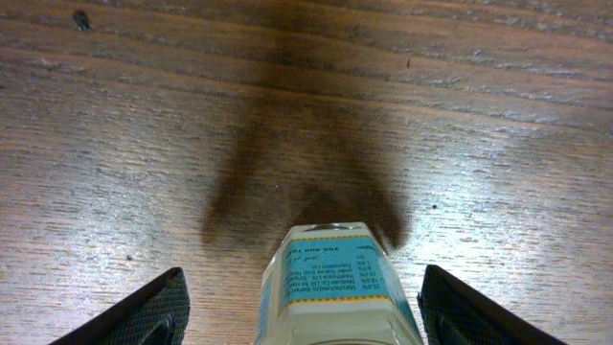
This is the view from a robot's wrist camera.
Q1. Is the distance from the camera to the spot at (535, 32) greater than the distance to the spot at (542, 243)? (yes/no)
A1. No.

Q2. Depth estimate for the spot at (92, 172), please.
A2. 9.0 cm from the camera.

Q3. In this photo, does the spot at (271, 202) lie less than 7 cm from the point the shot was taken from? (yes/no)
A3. No.

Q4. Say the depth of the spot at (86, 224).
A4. Estimated at 9.8 cm.

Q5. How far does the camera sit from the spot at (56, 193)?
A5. The spot at (56, 193) sits about 9.3 cm away.

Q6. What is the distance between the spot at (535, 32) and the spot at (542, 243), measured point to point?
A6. 7.0 cm

